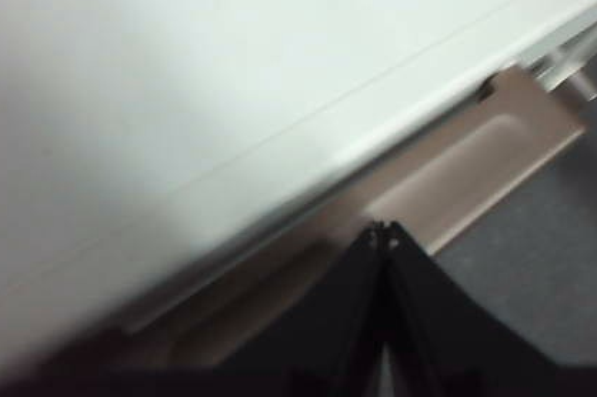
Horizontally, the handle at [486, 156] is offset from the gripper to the right.
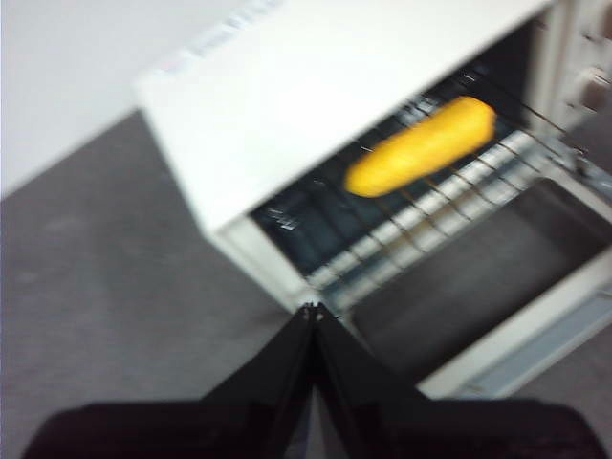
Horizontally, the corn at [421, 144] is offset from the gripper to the right.
